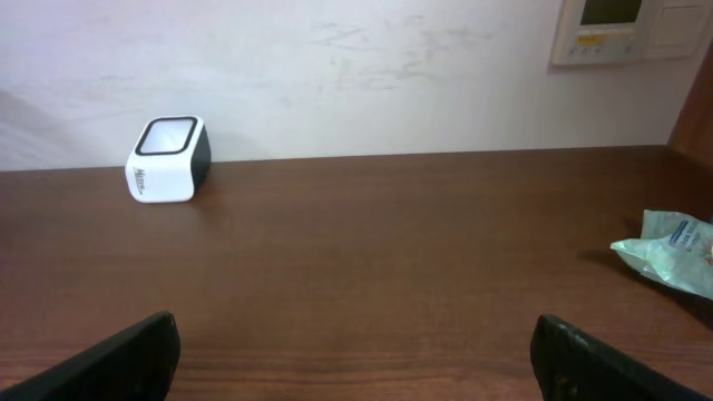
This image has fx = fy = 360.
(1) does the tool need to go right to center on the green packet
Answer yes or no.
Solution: yes
